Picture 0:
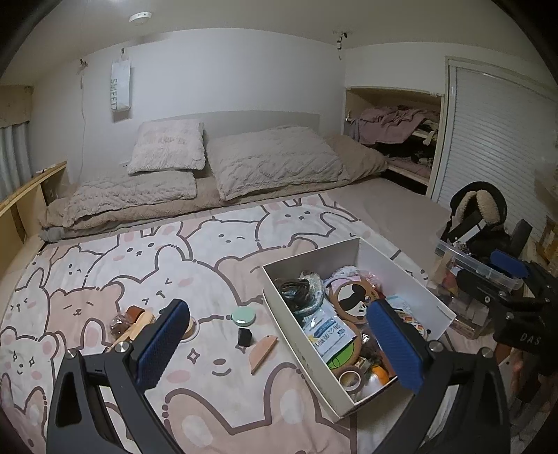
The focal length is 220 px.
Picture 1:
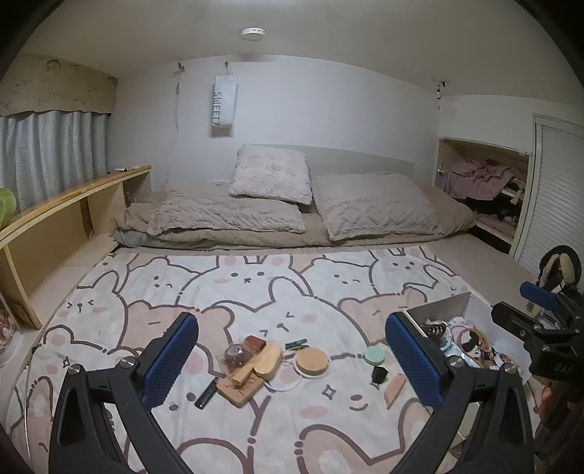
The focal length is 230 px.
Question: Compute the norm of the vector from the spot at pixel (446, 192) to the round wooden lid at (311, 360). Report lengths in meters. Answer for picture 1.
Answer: around 1.533 m

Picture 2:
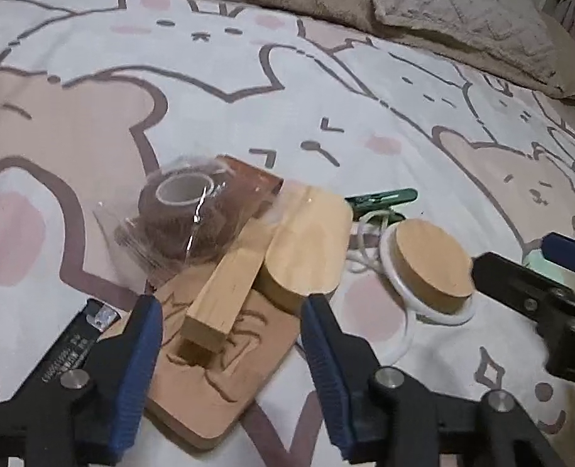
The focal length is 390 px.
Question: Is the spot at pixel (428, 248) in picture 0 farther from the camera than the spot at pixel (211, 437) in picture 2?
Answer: yep

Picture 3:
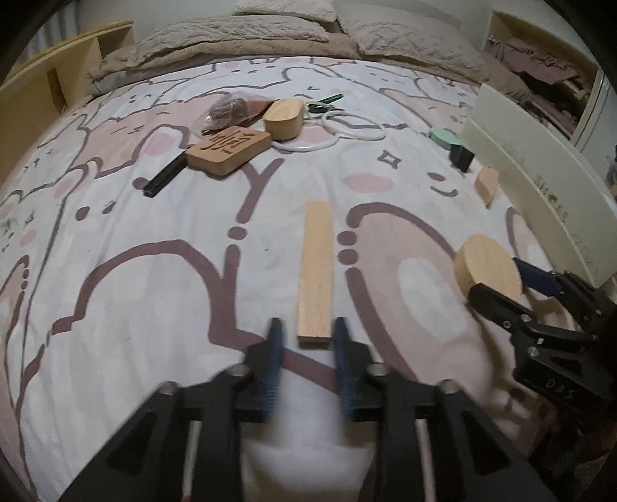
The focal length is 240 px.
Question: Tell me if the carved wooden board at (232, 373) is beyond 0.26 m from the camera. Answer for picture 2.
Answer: nope

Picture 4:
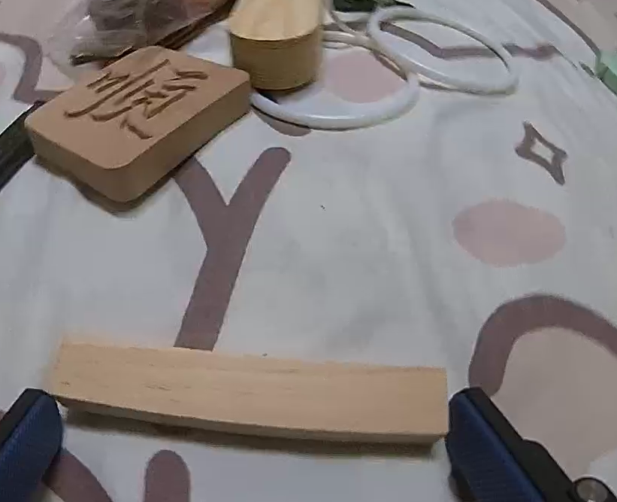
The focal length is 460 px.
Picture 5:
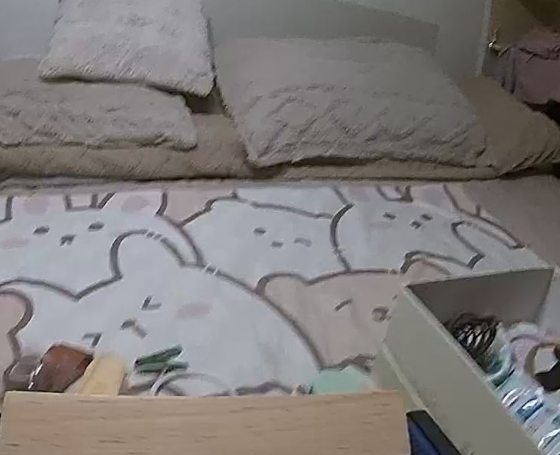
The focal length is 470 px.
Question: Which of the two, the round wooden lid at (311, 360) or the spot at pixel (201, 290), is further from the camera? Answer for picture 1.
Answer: the spot at pixel (201, 290)

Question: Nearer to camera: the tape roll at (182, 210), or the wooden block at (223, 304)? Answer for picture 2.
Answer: the wooden block

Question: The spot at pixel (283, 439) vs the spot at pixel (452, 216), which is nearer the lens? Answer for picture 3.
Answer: the spot at pixel (283, 439)

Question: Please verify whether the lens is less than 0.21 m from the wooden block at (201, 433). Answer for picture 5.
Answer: yep

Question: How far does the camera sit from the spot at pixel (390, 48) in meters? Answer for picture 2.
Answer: around 0.592 m

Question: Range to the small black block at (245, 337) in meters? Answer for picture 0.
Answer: around 0.381 m

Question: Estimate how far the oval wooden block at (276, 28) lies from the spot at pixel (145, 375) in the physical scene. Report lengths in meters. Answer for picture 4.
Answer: around 0.144 m

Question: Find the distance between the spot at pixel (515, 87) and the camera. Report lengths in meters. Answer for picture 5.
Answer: around 1.415 m

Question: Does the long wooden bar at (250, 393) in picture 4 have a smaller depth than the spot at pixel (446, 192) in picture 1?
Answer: yep

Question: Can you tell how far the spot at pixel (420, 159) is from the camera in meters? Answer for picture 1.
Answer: around 1.331 m

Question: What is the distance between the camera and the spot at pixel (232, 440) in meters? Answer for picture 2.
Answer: around 0.140 m

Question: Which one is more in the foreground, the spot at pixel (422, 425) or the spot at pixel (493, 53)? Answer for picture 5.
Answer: the spot at pixel (422, 425)

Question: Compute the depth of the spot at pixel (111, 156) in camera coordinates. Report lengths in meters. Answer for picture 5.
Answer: around 0.836 m

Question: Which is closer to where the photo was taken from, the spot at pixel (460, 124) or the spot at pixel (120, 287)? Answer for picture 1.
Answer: the spot at pixel (120, 287)

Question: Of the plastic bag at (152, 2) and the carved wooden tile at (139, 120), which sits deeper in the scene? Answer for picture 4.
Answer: the plastic bag

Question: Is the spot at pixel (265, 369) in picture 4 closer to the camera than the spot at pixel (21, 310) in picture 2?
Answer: yep

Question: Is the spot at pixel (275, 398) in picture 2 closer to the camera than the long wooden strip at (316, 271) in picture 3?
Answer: nope

